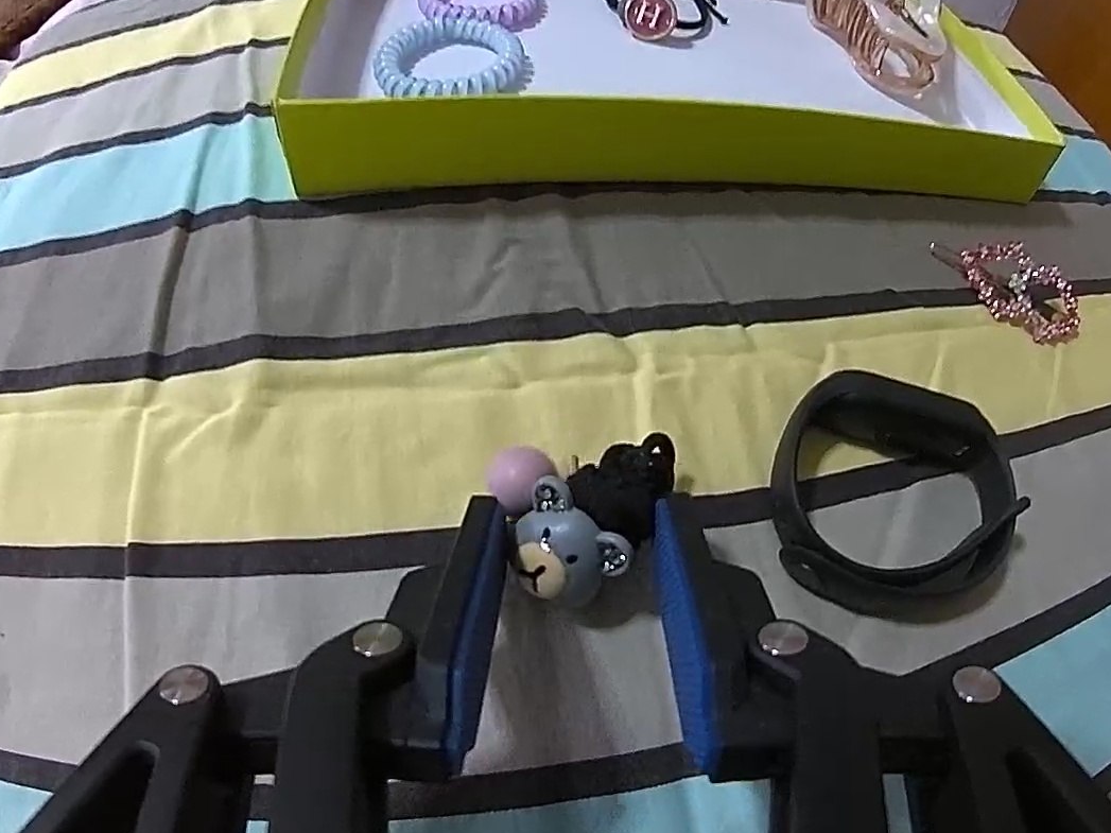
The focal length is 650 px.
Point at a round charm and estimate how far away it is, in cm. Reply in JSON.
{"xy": [647, 11], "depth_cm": 22.9}
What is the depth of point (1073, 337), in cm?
17.9
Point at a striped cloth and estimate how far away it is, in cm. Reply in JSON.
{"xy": [163, 409], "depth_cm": 13.5}
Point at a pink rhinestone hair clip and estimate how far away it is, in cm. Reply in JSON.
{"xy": [1030, 298], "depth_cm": 17.6}
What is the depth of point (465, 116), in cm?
16.0
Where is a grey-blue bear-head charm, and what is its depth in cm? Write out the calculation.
Location: (565, 556)
Edges: (524, 514), (600, 587)
Apparent span = √((600 − 524)² + (587 − 514)²) = 105 px
Real span ≈ 1.9 cm
Depth = focal length × real span ÷ apparent span = 650 × 1.9 ÷ 105 = 11.8 cm
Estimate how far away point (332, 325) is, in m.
0.15
